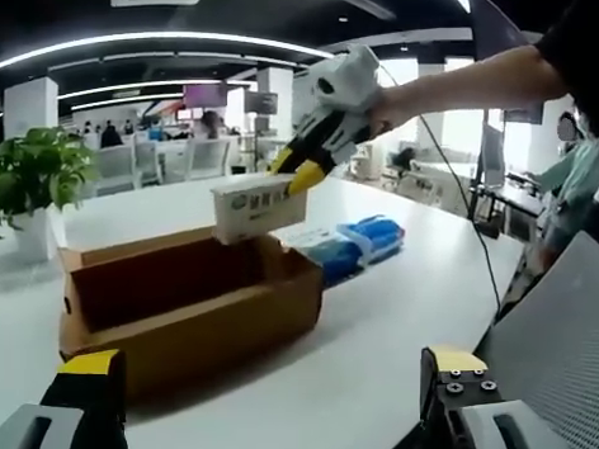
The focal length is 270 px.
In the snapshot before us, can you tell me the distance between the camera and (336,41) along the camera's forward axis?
429.0 centimetres

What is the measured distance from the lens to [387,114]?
31.8 cm

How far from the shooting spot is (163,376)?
20.7cm

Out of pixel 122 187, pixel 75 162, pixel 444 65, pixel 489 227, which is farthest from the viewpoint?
pixel 444 65

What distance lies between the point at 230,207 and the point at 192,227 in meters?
0.404

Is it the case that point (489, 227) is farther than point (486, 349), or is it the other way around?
point (489, 227)

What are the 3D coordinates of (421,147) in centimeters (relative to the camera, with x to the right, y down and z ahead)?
(225.0, -139.5, 439.7)

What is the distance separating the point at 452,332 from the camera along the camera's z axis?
319 millimetres

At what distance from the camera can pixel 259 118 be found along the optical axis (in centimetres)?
393.6

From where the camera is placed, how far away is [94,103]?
4829mm

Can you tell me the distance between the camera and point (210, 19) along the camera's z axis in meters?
3.424

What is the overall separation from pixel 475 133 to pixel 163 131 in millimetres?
6188

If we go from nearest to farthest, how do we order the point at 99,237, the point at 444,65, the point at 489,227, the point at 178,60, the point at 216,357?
the point at 216,357
the point at 99,237
the point at 489,227
the point at 444,65
the point at 178,60

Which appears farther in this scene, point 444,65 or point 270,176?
point 444,65

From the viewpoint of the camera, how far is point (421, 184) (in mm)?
4201

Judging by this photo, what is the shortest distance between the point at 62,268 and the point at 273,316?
47.3 centimetres

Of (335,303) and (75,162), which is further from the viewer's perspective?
(75,162)

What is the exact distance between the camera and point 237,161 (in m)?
5.035

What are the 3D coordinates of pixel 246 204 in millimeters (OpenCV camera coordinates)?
(-56, -22, 285)

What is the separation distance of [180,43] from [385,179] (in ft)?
15.618

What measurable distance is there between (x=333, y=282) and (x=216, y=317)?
0.823 feet

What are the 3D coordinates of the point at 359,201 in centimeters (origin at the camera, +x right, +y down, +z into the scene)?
(21.1, -8.2, 92.0)

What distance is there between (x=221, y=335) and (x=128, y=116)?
7.343 m
